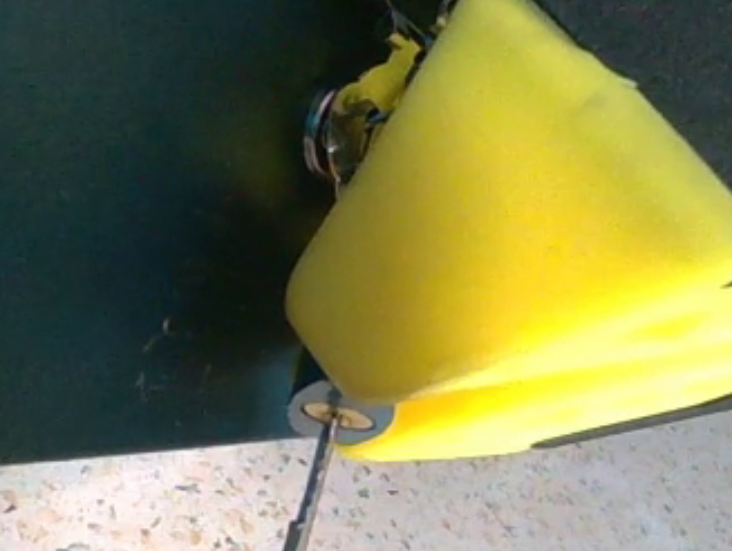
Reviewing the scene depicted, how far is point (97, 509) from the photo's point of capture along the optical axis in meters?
0.191

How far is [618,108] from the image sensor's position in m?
0.075

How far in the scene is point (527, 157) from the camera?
79mm

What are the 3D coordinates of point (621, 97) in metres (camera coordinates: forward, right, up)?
(0.075, 0.020, 0.014)

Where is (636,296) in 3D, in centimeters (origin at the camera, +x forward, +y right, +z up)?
(7.4, 2.2, -0.2)

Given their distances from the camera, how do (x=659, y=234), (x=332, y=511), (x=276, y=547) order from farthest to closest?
(x=332, y=511), (x=276, y=547), (x=659, y=234)

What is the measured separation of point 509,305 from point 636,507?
0.950 ft

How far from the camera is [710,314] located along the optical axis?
7.9 cm

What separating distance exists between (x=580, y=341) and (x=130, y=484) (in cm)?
15.2

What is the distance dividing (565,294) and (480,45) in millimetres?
23

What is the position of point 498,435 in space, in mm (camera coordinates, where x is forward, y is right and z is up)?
(106, 15, -19)

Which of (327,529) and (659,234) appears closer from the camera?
(659,234)

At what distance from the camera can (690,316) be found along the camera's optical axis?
78 mm

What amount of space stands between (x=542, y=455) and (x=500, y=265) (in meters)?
0.262

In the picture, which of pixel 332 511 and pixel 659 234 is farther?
pixel 332 511

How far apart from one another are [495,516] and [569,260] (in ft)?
0.729

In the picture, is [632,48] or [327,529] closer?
[632,48]

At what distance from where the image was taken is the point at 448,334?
84mm

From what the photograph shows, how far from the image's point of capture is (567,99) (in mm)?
77

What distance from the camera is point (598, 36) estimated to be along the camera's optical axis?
7.5 cm

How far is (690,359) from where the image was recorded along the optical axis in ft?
0.317

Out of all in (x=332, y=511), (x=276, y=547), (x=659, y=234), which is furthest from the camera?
(x=332, y=511)

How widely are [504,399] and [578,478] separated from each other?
0.254 metres
